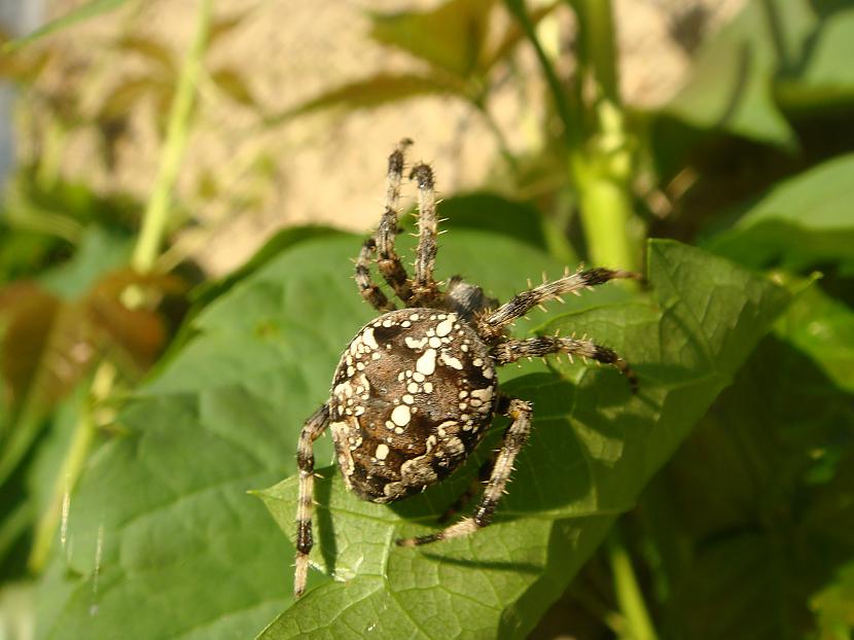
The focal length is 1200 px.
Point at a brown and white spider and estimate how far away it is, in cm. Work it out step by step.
Location: (429, 377)
Opposite edges: (299, 596), (432, 173)
Size in pixels = sqrt((432 - 299)^2 + (596 - 173)^2) = 443 px
Physical size: about 3.7 cm
Depth = focal length * physical size / size in pixels = 1200 * 3.7 / 443 = 10.0 cm
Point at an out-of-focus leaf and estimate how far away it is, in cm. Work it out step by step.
Location: (371, 94)
Opposite edges: (267, 118), (464, 87)
Size in pixels = sqrt((464 - 267)^2 + (118 - 87)^2) = 199 px
Physical size: about 2.3 cm
Depth = focal length * physical size / size in pixels = 1200 * 2.3 / 199 = 13.9 cm
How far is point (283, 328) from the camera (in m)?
0.110
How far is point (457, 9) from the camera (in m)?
0.130
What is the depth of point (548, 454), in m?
0.094
